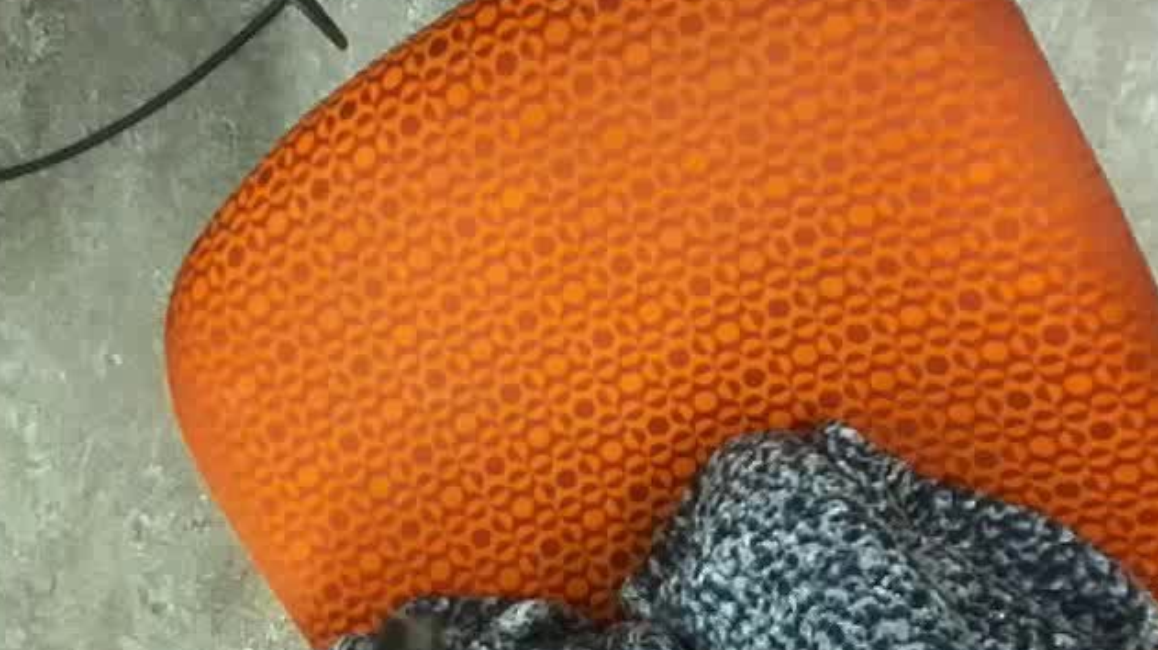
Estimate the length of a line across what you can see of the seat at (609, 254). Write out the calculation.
Real span ~ 51.7 cm
Edges: (185, 263), (1132, 243)
Span in pixels = sqrt((1132 - 185)**2 + (263 - 243)**2) = 947 px
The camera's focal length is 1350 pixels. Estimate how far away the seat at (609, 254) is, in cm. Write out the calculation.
Distance = focal length * real span / span in pixels = 1350 * 51.7 / 947 = 73.7 cm
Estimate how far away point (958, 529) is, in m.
0.687
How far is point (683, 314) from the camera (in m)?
0.728
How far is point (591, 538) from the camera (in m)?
0.778
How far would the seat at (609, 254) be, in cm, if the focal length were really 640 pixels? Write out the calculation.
Distance = focal length * real span / span in pixels = 640 * 51.7 / 947 = 34.9 cm
